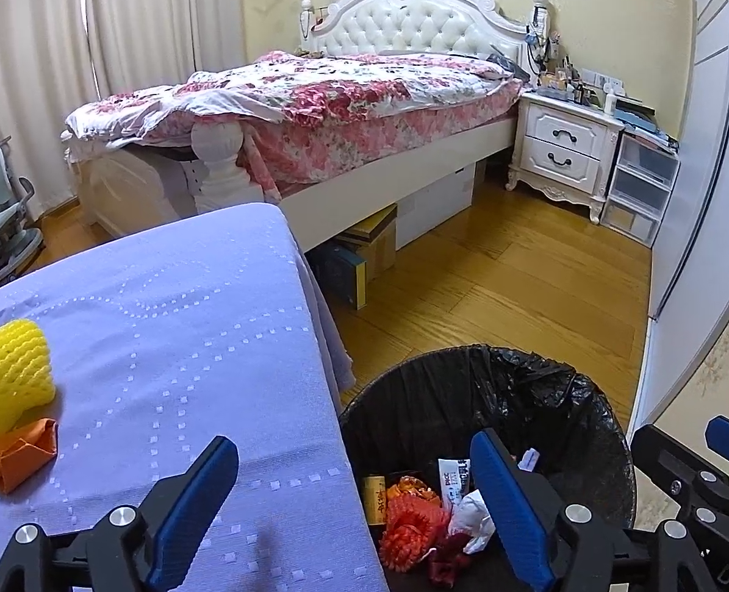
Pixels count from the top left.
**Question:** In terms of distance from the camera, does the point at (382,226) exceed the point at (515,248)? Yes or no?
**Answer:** no

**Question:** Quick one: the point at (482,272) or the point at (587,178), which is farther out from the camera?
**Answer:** point at (587,178)

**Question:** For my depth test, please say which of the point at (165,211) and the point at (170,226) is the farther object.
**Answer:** point at (165,211)

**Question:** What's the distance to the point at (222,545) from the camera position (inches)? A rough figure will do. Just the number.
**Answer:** 4

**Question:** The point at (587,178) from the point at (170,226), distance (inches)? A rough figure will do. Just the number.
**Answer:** 72

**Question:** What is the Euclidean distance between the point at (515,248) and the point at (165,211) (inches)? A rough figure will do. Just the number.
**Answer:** 49

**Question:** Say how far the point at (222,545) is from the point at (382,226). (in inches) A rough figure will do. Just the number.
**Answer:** 41

